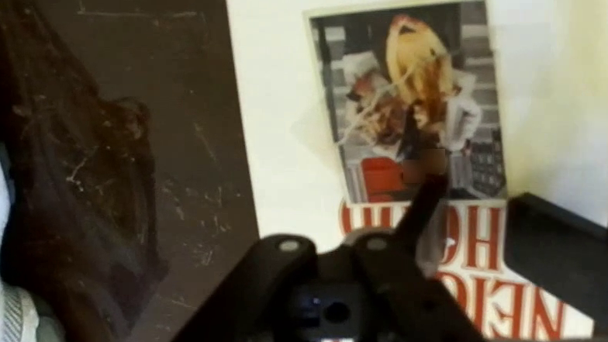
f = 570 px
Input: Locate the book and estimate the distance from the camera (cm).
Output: [418, 86], 14.0 centimetres
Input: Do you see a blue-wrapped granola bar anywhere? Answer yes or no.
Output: No.
